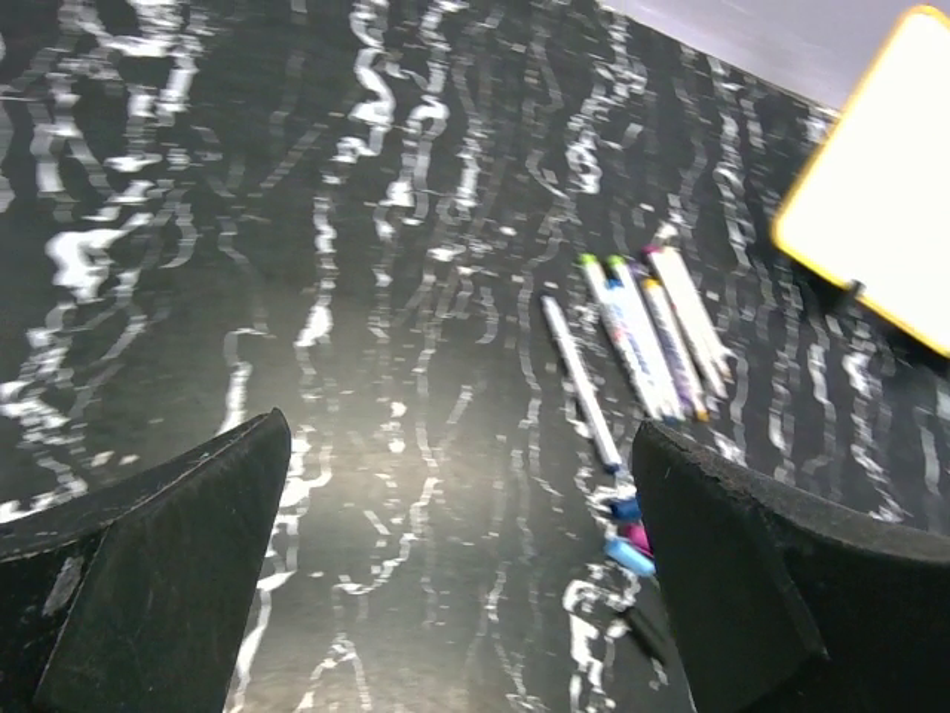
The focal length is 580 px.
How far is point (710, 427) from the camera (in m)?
0.44
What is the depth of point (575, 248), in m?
0.43
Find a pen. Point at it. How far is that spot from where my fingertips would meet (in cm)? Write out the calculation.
Where the fingertips would meet: at (457, 434), depth ≈ 14.9 cm
Pen: at (549, 305), depth ≈ 40.5 cm
Ahead = object depth − fingertip depth = 40.5 − 14.9 = 25.6 cm
Right of the fingertips ≈ 6.1 cm
Down from the fingertips ≈ -5.7 cm
Straight-line distance = √(ahead² + right² + down²) = √(25.6² + 6.1² + (-5.7)²) = 26.9 cm
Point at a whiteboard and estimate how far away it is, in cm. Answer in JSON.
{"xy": [863, 216], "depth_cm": 48.7}
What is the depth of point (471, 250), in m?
0.40
